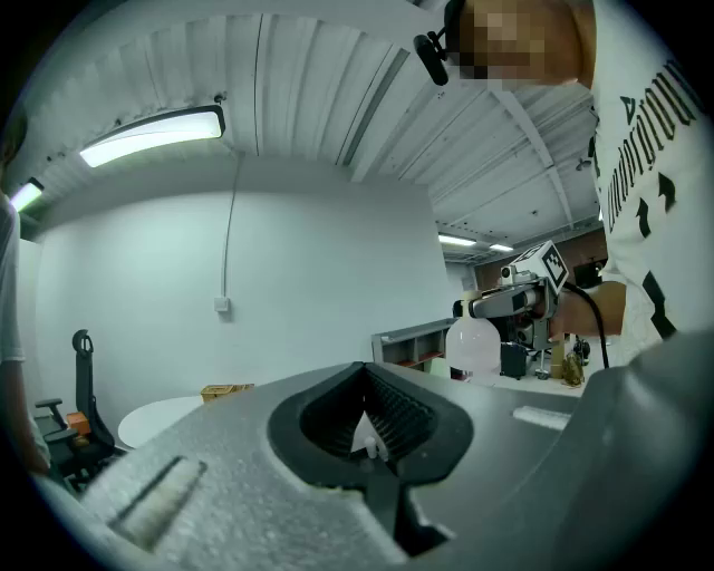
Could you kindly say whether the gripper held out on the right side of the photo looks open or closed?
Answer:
Closed, around a bottle's neck
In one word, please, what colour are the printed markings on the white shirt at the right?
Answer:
Black
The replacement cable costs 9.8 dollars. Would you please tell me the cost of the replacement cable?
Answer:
9.8 dollars
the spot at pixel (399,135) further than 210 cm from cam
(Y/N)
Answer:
N
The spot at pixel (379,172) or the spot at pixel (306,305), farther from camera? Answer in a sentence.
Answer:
In this photo, of the spot at pixel (379,172) and the spot at pixel (306,305), the more distant one is the spot at pixel (379,172).
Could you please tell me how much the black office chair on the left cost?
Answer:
I'm sorry, but the photo can't show what the chair cost.
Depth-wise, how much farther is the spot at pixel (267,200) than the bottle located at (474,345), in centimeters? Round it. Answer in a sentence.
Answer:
The extra depth of the spot at pixel (267,200) over the bottle located at (474,345) is 96 cm.
